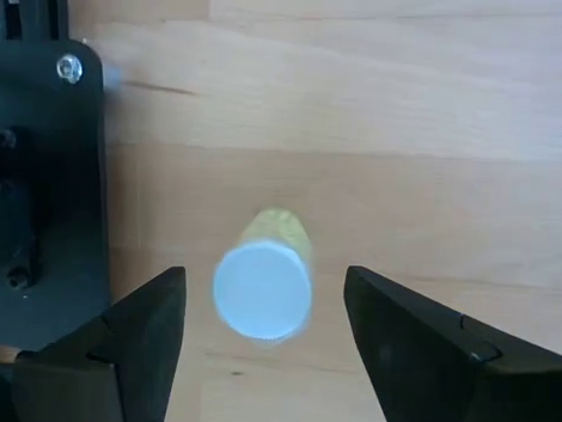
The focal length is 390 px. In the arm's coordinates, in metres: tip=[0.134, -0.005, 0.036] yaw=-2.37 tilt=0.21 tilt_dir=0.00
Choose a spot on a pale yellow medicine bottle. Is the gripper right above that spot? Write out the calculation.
Pale yellow medicine bottle: pixel (261, 286)
Going straight down, the gripper lands at: (262, 286)
Offset right in the picture ≈ 0.000 m
Offset up in the picture ≈ 0.003 m
Picture right, in the arm's axes = (cos(yaw), sin(yaw)) = (cos(-2.37), sin(-2.37)) = (-0.717, -0.697)
Picture up, in the arm's axes = (-sin(yaw), cos(yaw)) = (0.697, -0.717)
Move = offset right * picture right + offset up * picture up = 0.000 * (-0.717, -0.697) + 0.003 * (0.697, -0.717) = (0.002, -0.002) m
Target = tip + move = (0.134, -0.005) + (0.002, -0.002) = (0.136, -0.007) m
Length of the move = sqrt(0.002^2 + (-0.002)^2) = 0.003 m
Lined up (within 0.02 m)? 0.003 < 0.02, so yes
